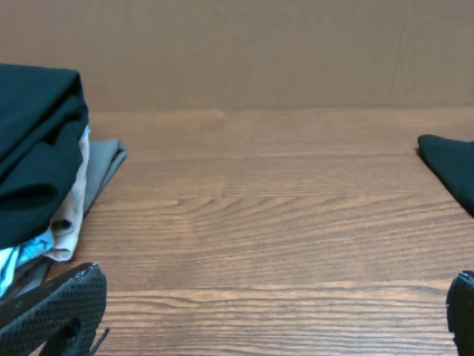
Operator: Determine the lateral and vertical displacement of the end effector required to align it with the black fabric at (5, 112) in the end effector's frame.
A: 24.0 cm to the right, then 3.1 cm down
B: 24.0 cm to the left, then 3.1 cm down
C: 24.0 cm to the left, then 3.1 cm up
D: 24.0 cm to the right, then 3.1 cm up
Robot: B: 24.0 cm to the left, then 3.1 cm down
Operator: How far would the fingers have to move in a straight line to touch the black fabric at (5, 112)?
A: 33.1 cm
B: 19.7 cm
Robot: A: 33.1 cm
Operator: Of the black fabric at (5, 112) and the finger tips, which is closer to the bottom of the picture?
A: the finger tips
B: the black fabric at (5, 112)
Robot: A: the finger tips
